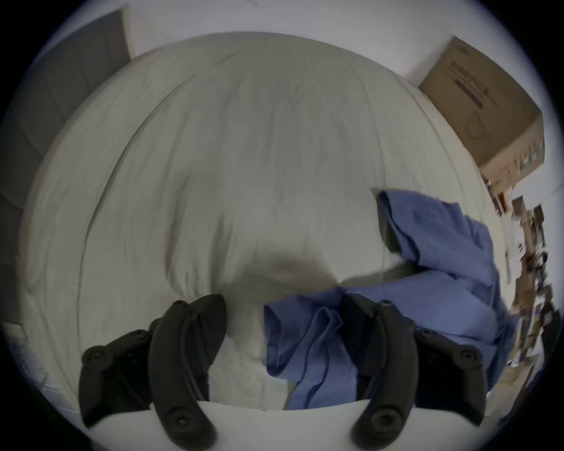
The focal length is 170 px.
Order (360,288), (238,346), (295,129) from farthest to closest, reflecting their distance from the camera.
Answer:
1. (295,129)
2. (360,288)
3. (238,346)

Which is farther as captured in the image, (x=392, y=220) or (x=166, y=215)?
(x=392, y=220)

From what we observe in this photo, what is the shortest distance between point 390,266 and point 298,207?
8.3cm

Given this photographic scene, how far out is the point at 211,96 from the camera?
134 millimetres

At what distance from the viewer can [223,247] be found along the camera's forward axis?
0.09 meters

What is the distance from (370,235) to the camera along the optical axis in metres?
0.11

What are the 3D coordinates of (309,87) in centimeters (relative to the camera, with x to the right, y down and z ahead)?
(3.6, -18.2, 16.7)

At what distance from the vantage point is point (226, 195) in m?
0.10

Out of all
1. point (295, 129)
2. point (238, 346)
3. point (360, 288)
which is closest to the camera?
point (238, 346)

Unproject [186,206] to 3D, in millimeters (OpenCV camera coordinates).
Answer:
(-62, -13, 97)

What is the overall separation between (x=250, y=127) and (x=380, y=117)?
187 mm

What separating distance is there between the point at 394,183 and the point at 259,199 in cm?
12.9

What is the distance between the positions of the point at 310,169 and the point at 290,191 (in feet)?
0.09

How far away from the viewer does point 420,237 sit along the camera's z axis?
0.11m

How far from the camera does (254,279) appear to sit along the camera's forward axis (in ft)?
0.30

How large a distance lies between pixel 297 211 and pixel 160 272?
0.316ft

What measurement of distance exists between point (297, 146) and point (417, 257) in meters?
0.14

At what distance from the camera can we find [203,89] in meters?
0.14

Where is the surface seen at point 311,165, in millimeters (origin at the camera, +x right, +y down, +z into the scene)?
(22, -47, 122)

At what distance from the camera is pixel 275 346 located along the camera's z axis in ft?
0.26

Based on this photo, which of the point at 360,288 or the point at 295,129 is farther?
the point at 295,129

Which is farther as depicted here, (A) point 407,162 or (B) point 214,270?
(A) point 407,162

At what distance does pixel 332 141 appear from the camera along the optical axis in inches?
5.34
